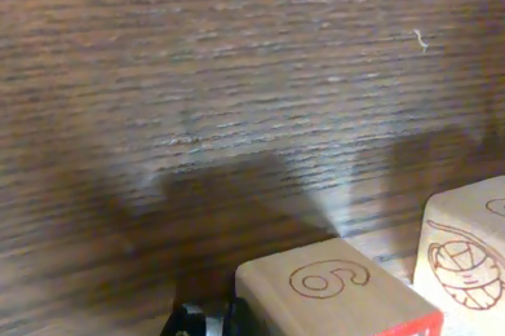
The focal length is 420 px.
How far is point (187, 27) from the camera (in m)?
0.074
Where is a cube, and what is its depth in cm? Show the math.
Position in the image: (353, 326)
Edge pixels: (262, 326), (441, 324)
Span in the image = √((441 − 262)² + (326 − 324)²) = 179 px
Actual span ≈ 3.3 cm
Distance = focal length × actual span ÷ span in the image = 420 × 3.3 ÷ 179 = 7.7 cm
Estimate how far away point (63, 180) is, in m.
0.076
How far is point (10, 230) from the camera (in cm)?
7.6
